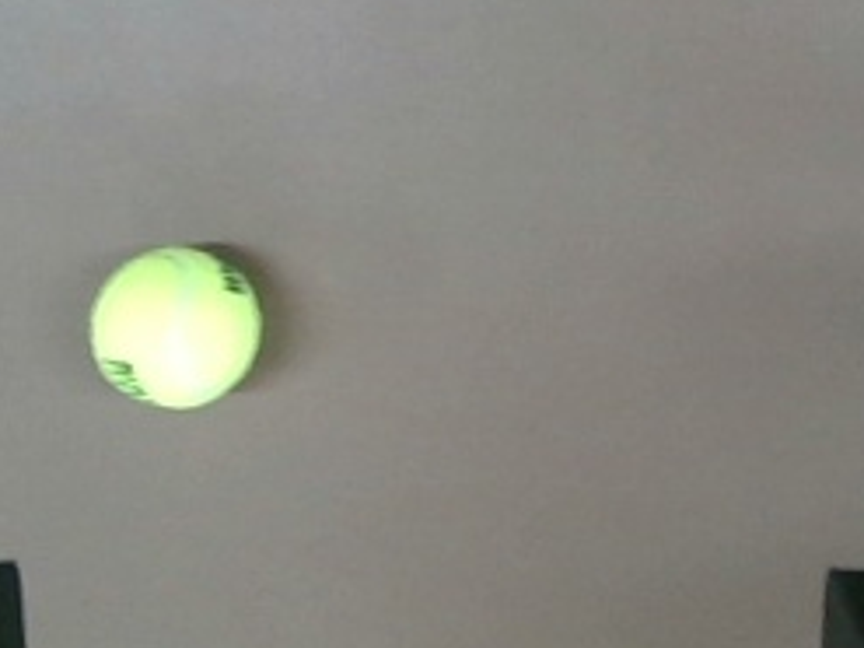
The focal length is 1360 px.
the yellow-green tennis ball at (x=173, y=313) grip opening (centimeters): 6.9
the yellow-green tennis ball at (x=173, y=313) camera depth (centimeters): 55.6
